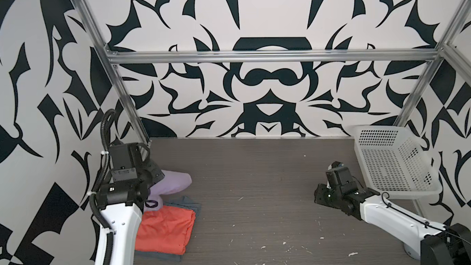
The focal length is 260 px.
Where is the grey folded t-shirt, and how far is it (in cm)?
(190, 203), 100.6 cm
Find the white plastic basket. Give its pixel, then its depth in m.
(393, 163), 1.139 m
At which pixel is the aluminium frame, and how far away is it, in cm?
(114, 58), 94.4 cm
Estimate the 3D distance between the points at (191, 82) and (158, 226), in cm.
57.3
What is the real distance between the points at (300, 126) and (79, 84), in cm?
88.1
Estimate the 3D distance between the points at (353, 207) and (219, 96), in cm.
72.8
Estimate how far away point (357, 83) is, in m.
1.06
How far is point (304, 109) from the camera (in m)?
1.16
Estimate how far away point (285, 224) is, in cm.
96.1
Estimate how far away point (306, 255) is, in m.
0.89
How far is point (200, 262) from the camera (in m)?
0.87
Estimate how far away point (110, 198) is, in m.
0.50
